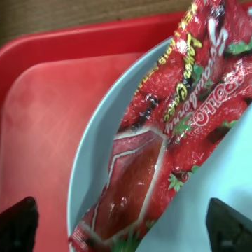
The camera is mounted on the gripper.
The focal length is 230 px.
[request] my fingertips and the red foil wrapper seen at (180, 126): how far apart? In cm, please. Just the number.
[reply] 4.4
